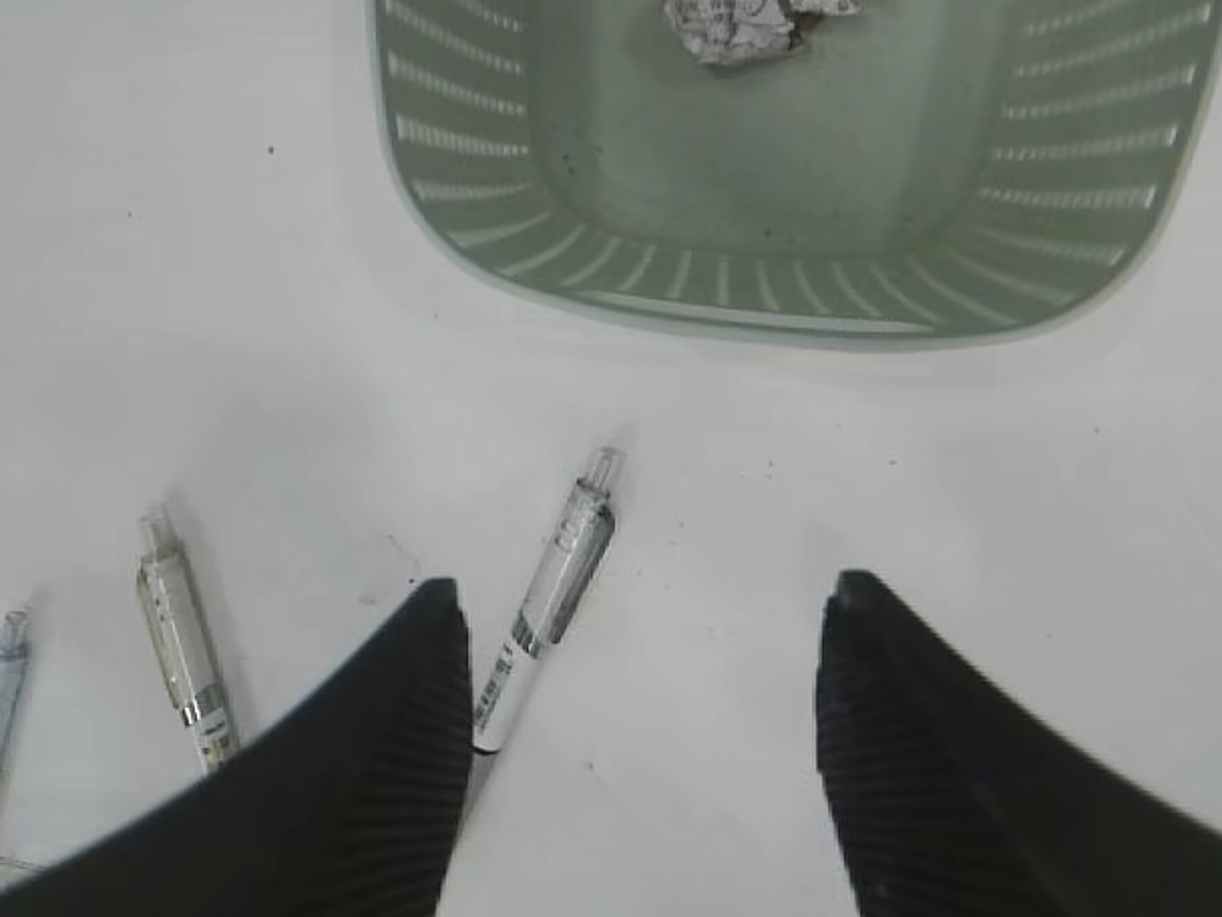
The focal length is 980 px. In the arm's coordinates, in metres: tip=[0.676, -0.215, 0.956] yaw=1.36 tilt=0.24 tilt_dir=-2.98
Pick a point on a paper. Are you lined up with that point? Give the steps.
Paper: pixel (738, 3)
Where the gripper would land: (677, 370)
Offset right in the image ≈ 0.014 m
Offset up in the image ≈ 0.095 m
Image right, in the arm's axes = (cos(yaw), sin(yaw)) = (cos(1.36), sin(1.36)) = (0.209, 0.978)
Image up, in the arm's axes = (-sin(yaw), cos(yaw)) = (-0.978, 0.209)
Move = offset right × image right + offset up × image up = 0.014 × (0.209, 0.978) + 0.095 × (-0.978, 0.209) = (-0.090, 0.034) m
Goal = tip + move = (0.676, -0.215) + (-0.090, 0.034) = (0.586, -0.181) m
Length of the move = √((-0.090)² + 0.034²) = 0.096 m
Lined up (within 0.02 m)? 0.096 ≥ 0.02, so no
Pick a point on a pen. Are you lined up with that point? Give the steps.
Pen: pixel (587, 523)
Where the gripper would land: (677, 370)
Offset right in the image ≈ -0.025 m
Offset up in the image ≈ -0.042 m
Image right, in the arm's axes = (cos(yaw), sin(yaw)) = (cos(1.36), sin(1.36)) = (0.209, 0.978)
Image up, in the arm's axes = (-sin(yaw), cos(yaw)) = (-0.978, 0.209)
Move = offset right × image right + offset up × image up = -0.025 × (0.209, 0.978) + (-0.042) × (-0.978, 0.209) = (0.036, -0.033) m
Goal = tip + move = (0.676, -0.215) + (0.036, -0.033) = (0.712, -0.248) m
Length of the move = √(0.036² + (-0.033)²) = 0.049 m
Lined up (within 0.02 m)? 0.049 ≥ 0.02, so no
